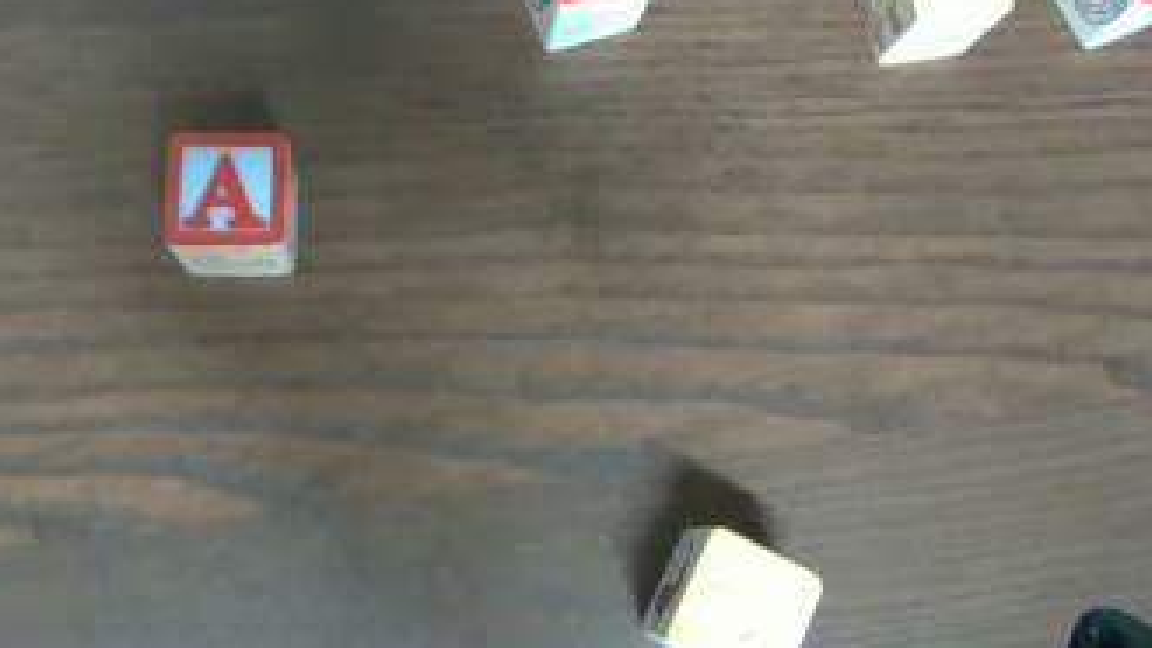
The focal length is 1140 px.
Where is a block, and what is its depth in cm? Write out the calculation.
Position in the image: (740, 593)
Endpoints: (667, 573), (801, 640)
Size in pixels = sqrt((801 - 667)^2 + (640 - 573)^2) = 150 px
True size ≈ 3.5 cm
Depth = focal length * true size / size in pixels = 1140 * 3.5 / 150 = 26.6 cm
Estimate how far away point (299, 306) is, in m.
0.311
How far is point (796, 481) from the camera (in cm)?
31.1
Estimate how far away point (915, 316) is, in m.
0.325
